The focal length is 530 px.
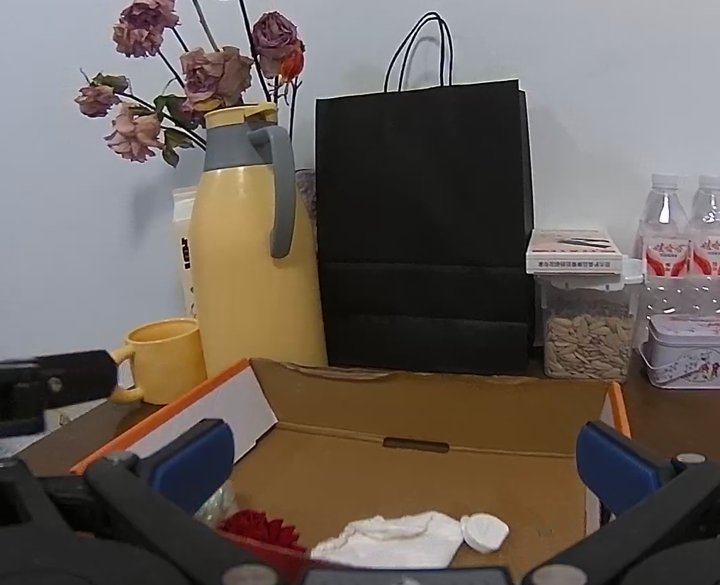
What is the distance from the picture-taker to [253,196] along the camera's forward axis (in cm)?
50.7

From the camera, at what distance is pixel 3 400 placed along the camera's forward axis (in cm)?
12.7

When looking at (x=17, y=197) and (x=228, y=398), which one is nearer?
(x=228, y=398)

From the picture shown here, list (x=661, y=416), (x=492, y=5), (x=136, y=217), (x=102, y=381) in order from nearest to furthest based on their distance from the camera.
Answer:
(x=102, y=381)
(x=661, y=416)
(x=492, y=5)
(x=136, y=217)

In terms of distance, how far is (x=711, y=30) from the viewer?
485 mm

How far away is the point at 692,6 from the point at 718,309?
1.251ft

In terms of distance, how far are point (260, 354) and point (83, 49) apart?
793mm

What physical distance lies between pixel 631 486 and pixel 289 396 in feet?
1.328

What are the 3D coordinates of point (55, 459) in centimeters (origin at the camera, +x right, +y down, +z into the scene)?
(-30.5, 16.2, 44.2)

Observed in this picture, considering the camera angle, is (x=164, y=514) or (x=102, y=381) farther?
(x=102, y=381)

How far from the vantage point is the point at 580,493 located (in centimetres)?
34.1

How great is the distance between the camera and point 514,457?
402 mm

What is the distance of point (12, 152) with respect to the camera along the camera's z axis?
1029 mm

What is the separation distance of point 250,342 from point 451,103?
32.9 cm

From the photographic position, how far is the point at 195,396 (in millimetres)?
410

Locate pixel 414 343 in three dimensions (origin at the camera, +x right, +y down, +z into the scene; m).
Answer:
(0.064, 0.060, 0.611)

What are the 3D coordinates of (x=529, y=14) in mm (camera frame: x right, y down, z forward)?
(206, -353, 574)

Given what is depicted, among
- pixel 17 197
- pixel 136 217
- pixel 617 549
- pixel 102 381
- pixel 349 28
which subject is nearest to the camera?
pixel 617 549

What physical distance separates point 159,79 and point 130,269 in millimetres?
355

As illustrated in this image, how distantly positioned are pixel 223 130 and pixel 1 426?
17.23 inches

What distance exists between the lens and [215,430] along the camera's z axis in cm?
12.2

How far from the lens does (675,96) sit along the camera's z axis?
0.528m
